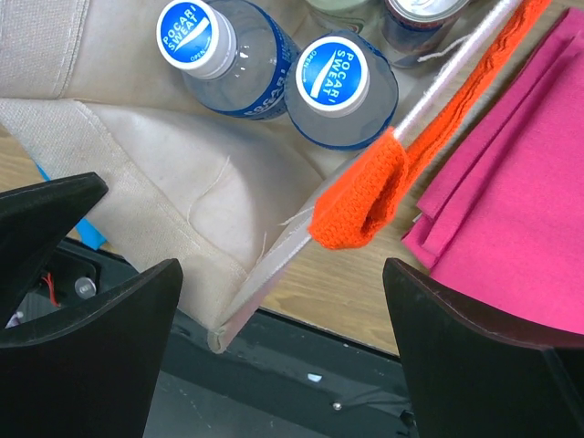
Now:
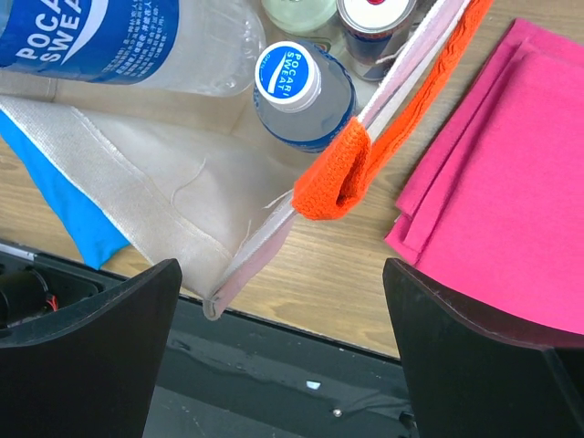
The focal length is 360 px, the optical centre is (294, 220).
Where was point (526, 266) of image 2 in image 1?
[549, 279]
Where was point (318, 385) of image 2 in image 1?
[319, 378]
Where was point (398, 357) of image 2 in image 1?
[399, 355]
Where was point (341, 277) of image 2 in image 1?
[352, 274]
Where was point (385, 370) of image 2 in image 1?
[389, 367]
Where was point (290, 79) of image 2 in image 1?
[339, 83]
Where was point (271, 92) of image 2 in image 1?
[314, 96]
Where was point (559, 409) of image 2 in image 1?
on the gripper
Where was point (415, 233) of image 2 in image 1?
[436, 236]
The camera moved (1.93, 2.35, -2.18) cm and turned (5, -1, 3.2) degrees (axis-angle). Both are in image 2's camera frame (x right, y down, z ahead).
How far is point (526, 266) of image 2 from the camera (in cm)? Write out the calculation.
In image 1: (549, 279)
Lens distortion: small
Corrected for the turn = (549, 279) rotated by (-5, 1, -3.2) degrees = (567, 298)
Parallax in x = 567 − 526 = 41 px
Pixels from centre = 567 − 294 = 273 px
Depth = (focal length × move right − pixels from centre × move ahead) / parallax = (360 × 1.93 − 273 × (-2.18)) / 41 = (694.8 − (-595.14)) / 41 = 1289.94 / 41 = 31.5 cm
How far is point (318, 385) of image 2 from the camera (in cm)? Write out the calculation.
In image 1: (319, 378)
Lens distortion: small
Corrected for the turn = (319, 378) rotated by (-5, 1, -3.2) degrees = (337, 415)
Parallax in y = 415 − 385 = 30 px
Pixels from centre = 415 − 220 = 195 px
Depth = (focal length × move down − pixels from centre × move ahead) / parallax = (360 × 2.35 − 195 × (-2.18)) / 30 = (846 − (-425.1)) / 30 = 1271.1 / 30 = 42.4 cm
